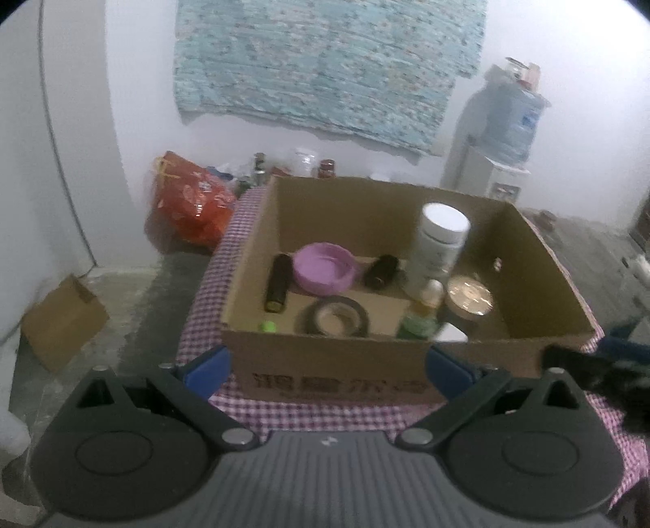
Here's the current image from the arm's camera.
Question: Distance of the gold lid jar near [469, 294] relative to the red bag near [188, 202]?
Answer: about 82.4 cm

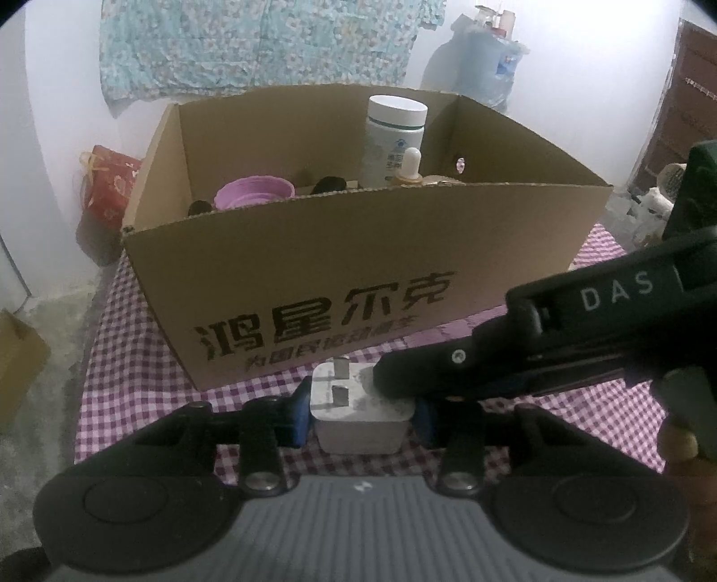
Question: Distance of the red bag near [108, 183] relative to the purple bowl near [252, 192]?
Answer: about 68.2 cm

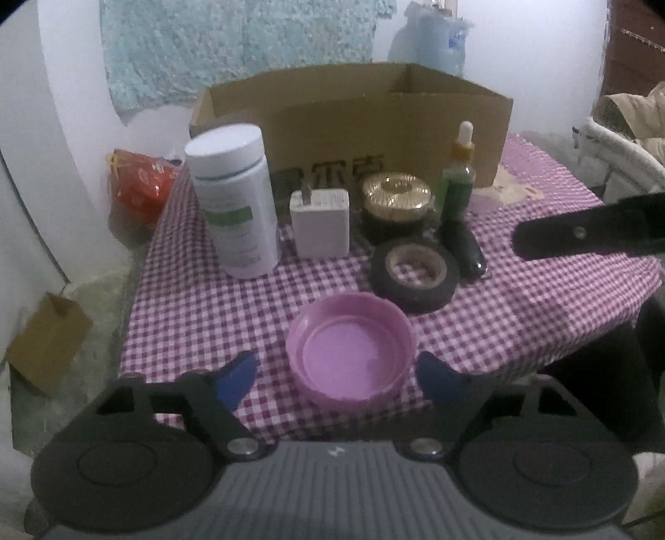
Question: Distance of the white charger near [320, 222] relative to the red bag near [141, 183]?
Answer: about 84.4 cm

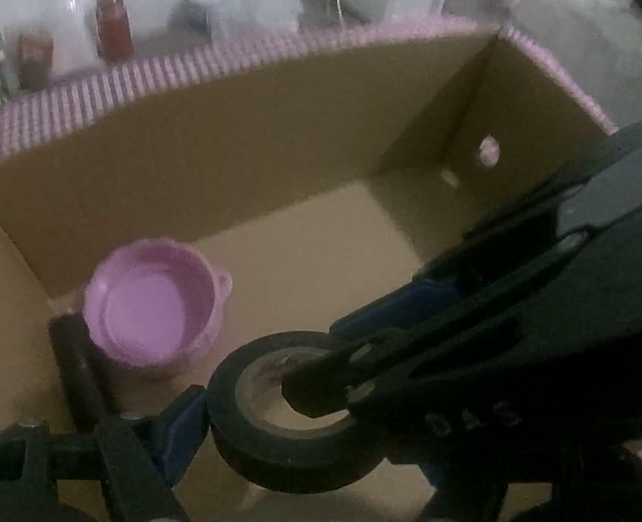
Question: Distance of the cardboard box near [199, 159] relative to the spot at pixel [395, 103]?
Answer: about 11.6 cm

